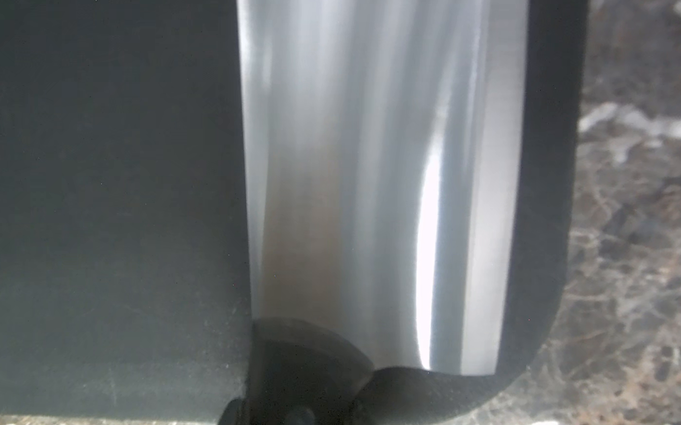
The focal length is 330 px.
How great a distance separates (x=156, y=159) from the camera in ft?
0.266

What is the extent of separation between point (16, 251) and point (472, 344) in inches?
5.18

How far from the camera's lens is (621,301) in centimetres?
10.5

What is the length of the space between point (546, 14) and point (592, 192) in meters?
0.044

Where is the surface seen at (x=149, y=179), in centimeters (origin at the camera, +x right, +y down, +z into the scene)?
(-5.1, -0.8, 8.2)

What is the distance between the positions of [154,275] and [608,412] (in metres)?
0.141

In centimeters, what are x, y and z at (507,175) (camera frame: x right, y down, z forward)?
(4.1, -0.9, 9.2)

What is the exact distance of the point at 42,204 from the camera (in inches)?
3.11

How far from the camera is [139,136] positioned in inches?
3.13

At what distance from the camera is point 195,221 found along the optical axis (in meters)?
0.085

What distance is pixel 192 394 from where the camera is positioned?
95mm

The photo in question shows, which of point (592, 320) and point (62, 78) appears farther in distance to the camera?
point (592, 320)

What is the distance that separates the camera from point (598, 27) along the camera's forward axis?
91 millimetres

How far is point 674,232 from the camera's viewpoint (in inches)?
4.05

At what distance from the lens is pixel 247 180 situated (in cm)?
8.3

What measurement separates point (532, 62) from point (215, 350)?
110 mm

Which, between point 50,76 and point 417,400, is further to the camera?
point 417,400

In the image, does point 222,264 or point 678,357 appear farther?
point 678,357

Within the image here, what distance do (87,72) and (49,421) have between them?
10.7 cm

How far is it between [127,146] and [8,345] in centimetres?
7.2

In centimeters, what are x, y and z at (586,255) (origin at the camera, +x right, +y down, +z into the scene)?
(6.6, 1.1, 10.2)
